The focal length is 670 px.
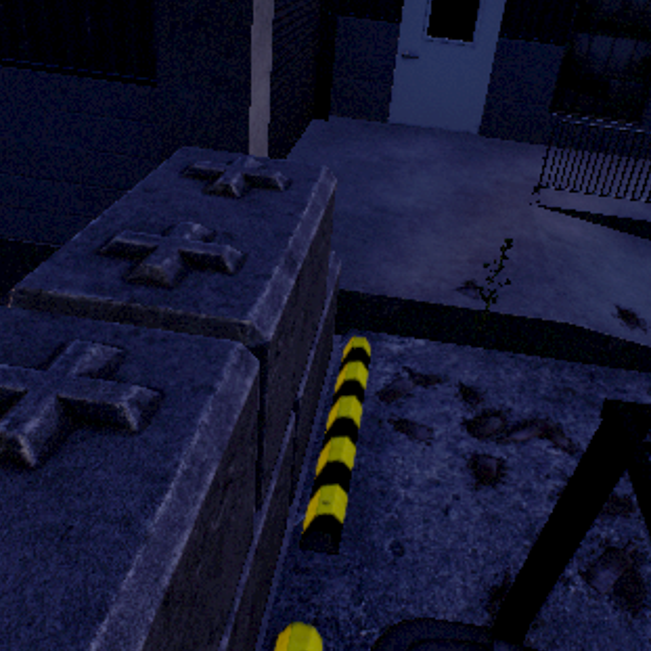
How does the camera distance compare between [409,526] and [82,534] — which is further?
[409,526]

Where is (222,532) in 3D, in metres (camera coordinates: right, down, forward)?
(-0.31, 0.65, 2.09)

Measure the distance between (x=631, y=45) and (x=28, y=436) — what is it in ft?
35.7

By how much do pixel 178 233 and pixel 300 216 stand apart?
26.2 inches

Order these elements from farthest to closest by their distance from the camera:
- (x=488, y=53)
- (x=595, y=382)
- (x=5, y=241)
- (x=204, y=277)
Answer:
1. (x=488, y=53)
2. (x=5, y=241)
3. (x=595, y=382)
4. (x=204, y=277)

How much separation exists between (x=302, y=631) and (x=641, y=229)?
274 inches

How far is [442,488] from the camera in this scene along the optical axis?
14.4ft

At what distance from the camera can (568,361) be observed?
5.90 metres

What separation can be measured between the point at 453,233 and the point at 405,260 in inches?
39.6

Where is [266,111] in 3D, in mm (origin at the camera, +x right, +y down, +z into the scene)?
(-471, -1763, 5619)

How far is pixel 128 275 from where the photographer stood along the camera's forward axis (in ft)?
8.57

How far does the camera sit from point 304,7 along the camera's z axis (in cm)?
869

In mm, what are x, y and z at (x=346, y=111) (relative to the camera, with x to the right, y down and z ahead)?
(369, -3482, 11025)

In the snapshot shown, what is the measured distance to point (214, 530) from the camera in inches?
77.0

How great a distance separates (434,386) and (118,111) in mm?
3321

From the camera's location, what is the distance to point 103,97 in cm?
536

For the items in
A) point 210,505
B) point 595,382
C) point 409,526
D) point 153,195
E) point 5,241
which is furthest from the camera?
point 5,241

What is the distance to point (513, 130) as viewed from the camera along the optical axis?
1076 cm

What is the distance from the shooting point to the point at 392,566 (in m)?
3.83

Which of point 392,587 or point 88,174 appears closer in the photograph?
point 392,587

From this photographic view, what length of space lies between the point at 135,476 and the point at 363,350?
153 inches

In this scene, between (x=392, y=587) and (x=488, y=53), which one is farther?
(x=488, y=53)

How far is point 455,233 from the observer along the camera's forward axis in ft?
23.7
